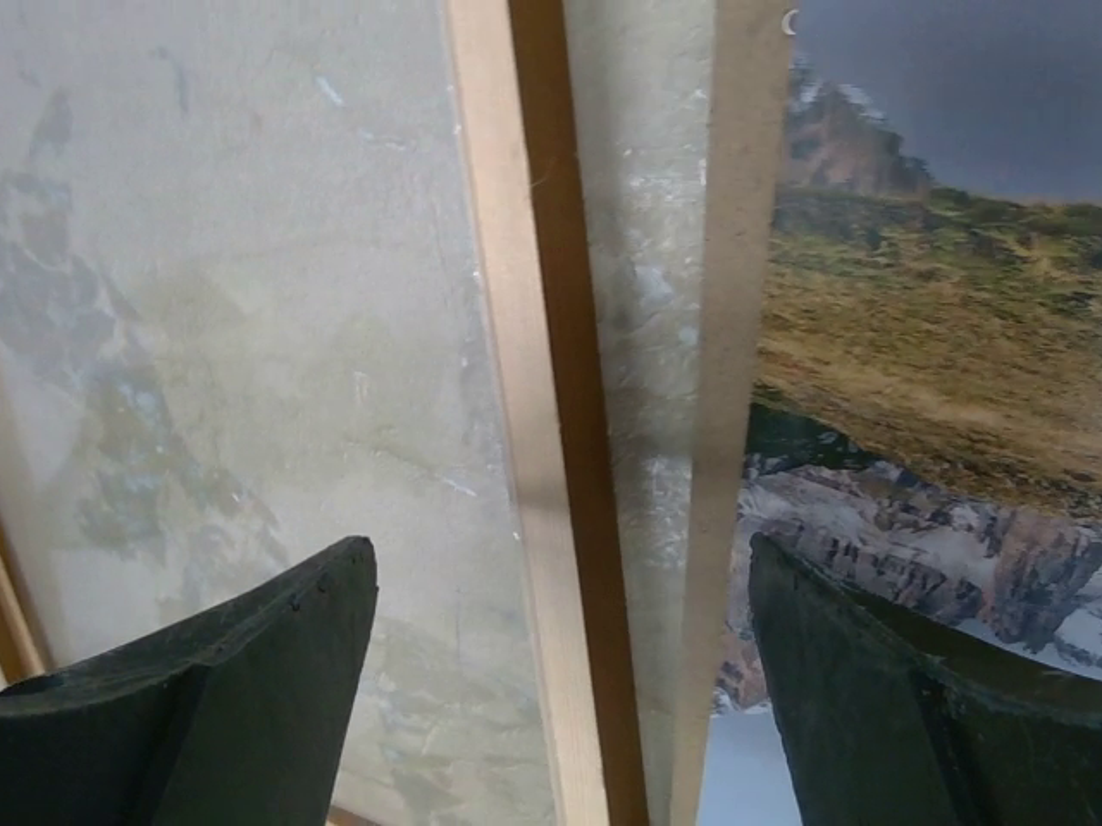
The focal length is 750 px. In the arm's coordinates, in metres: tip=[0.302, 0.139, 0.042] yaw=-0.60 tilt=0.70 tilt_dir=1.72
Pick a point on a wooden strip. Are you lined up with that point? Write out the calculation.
Wooden strip: pixel (510, 61)
Going straight down, the gripper lands at: (612, 511)
Gap right in the image: about -0.014 m
Gap up in the image: about 0.092 m
Image right, in the arm's axes = (cos(yaw), sin(yaw)) = (cos(-0.60), sin(-0.60)) = (0.825, -0.565)
Image up, in the arm's axes = (-sin(yaw), cos(yaw)) = (0.565, 0.825)
Move = gap right * image right + gap up * image up = -0.014 * (0.825, -0.565) + 0.092 * (0.565, 0.825) = (0.040, 0.084) m
Target = tip + move = (0.302, 0.139) + (0.040, 0.084) = (0.342, 0.223) m
Distance to move = sqrt(0.040^2 + 0.084^2) = 0.093 m
Lined up (within 0.02 m)? 0.093 >= 0.02, so no
